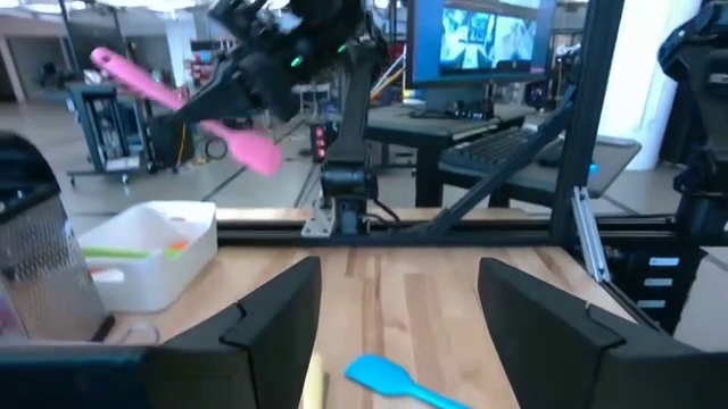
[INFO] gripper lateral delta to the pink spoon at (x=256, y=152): Left 134 mm.
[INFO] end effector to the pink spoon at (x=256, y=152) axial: 305 mm.
